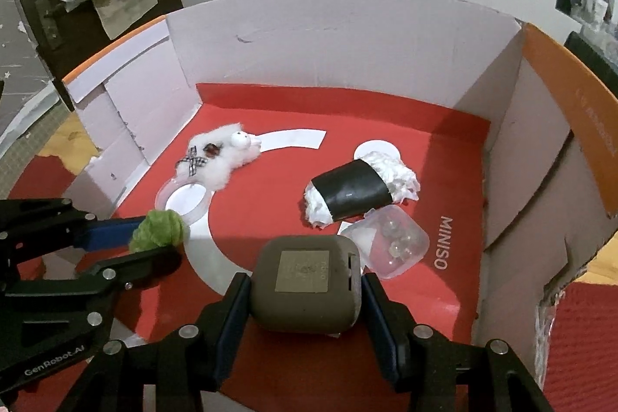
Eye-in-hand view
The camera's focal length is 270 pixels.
Can you tell whether the grey-brown case near (x=304, y=286) is broader than 90 millimetres? Return a boolean.
False
What distance is there between the white plush roll near (x=360, y=188) and the grey-brown case near (x=304, y=286)?
65 millimetres.
Pick the nearer of the white plush roll near (x=360, y=188) and the grey-brown case near (x=304, y=286).
The grey-brown case.
